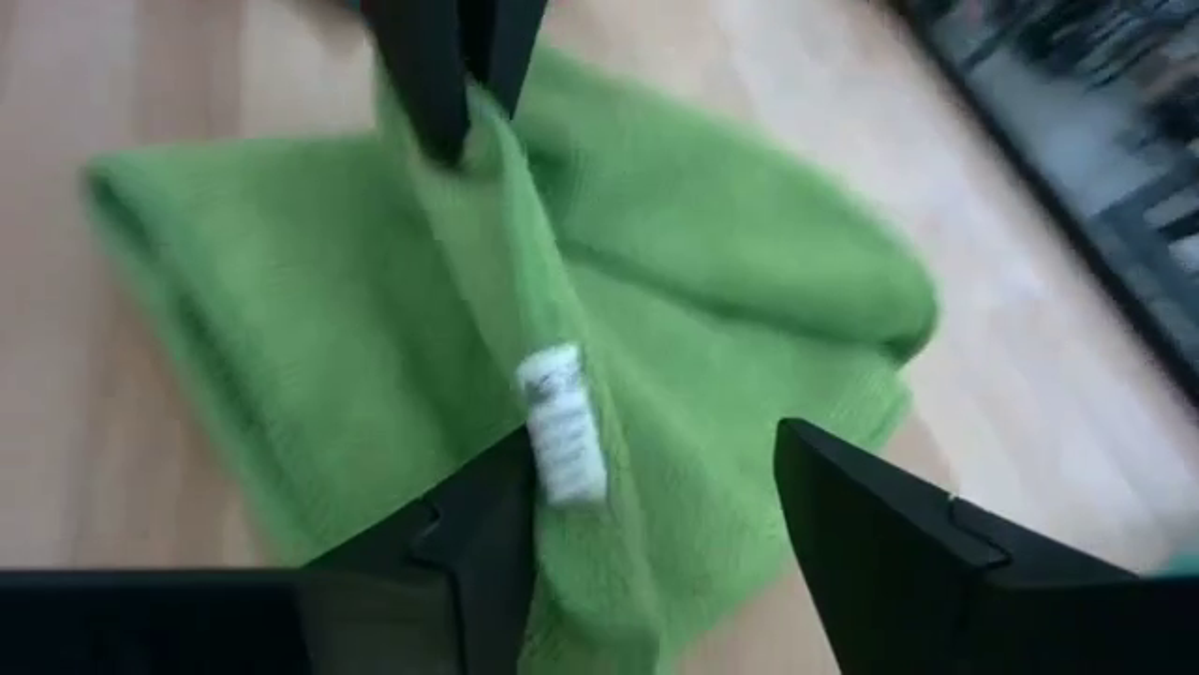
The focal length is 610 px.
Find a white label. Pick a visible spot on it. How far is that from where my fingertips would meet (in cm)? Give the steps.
Where the fingertips would meet: at (662, 445), depth: about 10.9 cm
White label: at (557, 426), depth: about 8.9 cm
Ahead = object depth - fingertip depth = 8.9 - 10.9 = -2.0 cm
Right of the fingertips: about -1.7 cm
Down from the fingertips: about -0.6 cm
Total distance = sqrt(ahead^2 + right^2 + down^2) = sqrt((-2.0)^2 + (-1.7)^2 + (-0.6)^2) = 2.7 cm
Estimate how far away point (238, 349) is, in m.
0.119
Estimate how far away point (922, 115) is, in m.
0.472
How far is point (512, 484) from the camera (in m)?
0.079
